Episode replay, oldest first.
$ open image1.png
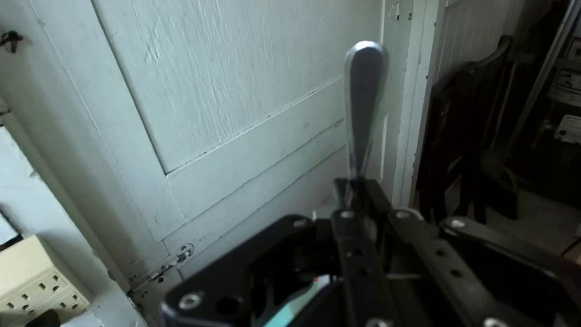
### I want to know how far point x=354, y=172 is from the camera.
Point x=354, y=172 sits about 0.172 m away.

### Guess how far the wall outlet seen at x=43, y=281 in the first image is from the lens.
It's 0.336 m away.

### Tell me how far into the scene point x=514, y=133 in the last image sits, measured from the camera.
About 1.609 m from the camera.

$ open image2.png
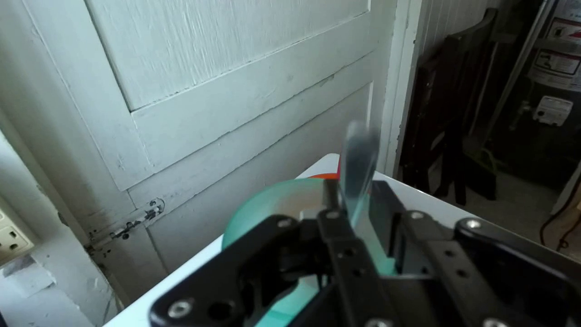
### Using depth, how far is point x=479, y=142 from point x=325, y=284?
Estimated: 1.917 m.

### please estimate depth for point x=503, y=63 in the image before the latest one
Estimated at 1.117 m.

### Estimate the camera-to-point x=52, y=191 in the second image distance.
Around 0.367 m.

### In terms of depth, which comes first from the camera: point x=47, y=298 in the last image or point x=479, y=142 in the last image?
Point x=47, y=298 in the last image, it seems.

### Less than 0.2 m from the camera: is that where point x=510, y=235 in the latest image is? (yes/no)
yes

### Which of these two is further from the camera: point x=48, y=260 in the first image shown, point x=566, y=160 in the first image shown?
That would be point x=566, y=160 in the first image shown.

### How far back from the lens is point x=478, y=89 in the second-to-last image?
1.038 m from the camera.

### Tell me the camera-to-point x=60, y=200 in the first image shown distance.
I'd say 0.359 m.

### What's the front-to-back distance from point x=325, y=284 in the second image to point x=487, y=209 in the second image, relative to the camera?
Point x=487, y=209 in the second image sits 1.423 m further back.

